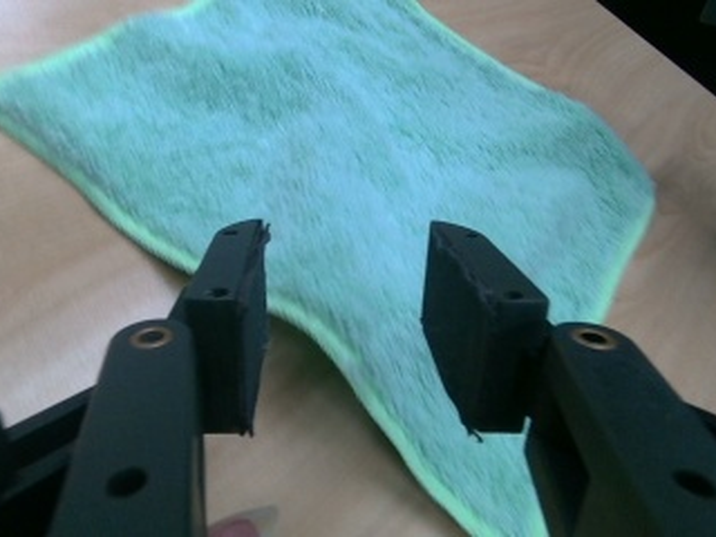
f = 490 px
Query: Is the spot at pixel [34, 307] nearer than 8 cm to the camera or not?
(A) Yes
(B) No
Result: B
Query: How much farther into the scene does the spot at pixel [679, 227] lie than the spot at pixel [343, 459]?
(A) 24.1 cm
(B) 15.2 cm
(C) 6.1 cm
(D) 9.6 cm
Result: B
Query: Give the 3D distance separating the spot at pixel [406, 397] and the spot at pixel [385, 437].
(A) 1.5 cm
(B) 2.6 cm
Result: A
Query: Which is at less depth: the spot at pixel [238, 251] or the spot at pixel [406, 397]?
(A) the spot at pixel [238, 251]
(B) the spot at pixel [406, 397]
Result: A
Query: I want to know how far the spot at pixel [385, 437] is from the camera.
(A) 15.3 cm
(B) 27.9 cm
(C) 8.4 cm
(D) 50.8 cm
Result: A
